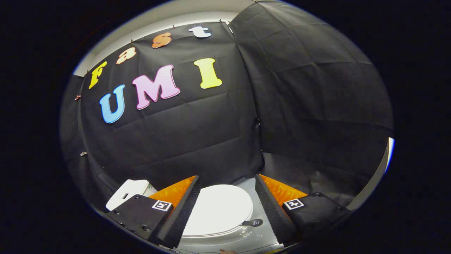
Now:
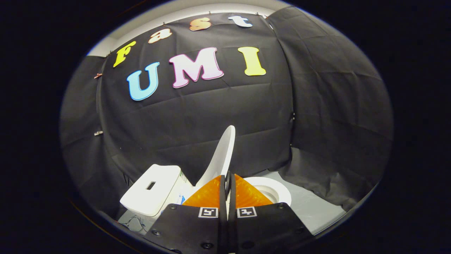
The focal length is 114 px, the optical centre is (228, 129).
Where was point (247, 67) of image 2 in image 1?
[202, 80]
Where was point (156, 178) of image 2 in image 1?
[129, 190]
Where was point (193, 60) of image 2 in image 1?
[153, 80]
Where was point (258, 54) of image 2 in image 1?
[214, 65]
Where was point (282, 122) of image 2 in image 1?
[246, 129]
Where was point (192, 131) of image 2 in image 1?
[159, 148]
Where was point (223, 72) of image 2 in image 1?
[179, 89]
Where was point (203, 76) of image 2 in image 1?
[162, 95]
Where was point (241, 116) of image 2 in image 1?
[202, 130]
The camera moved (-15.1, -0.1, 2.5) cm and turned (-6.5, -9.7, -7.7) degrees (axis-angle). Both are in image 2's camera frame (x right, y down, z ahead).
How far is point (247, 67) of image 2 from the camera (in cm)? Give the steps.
Same point in image 1: (202, 80)
Lens distortion: too large to triangulate
Depth by eye ≈ 72.9 cm
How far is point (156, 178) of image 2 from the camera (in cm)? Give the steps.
Same point in image 1: (129, 190)
Lens distortion: too large to triangulate
Depth by eye ≈ 42.5 cm
